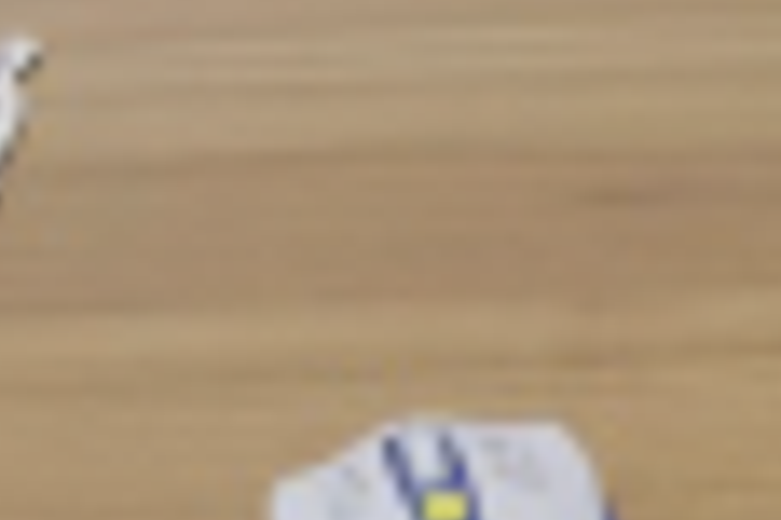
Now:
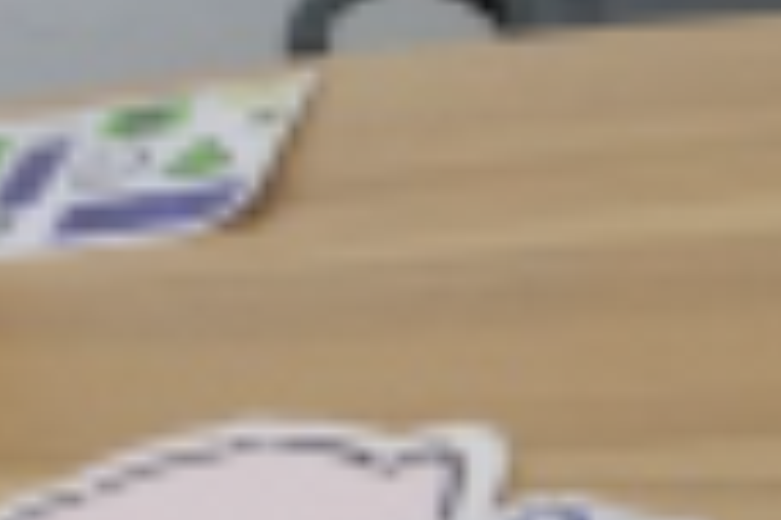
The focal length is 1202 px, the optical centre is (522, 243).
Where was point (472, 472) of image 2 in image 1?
[5, 61]
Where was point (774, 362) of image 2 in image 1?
[253, 7]
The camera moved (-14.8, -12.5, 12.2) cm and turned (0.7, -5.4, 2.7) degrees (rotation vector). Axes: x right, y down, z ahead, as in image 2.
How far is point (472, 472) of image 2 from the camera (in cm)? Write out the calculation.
In image 1: (5, 61)
Lens distortion: too large to triangulate
Depth by eye: about 33.9 cm
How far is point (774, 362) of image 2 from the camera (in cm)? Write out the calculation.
In image 1: (253, 7)
Lens distortion: too large to triangulate
Depth by eye: about 36.9 cm
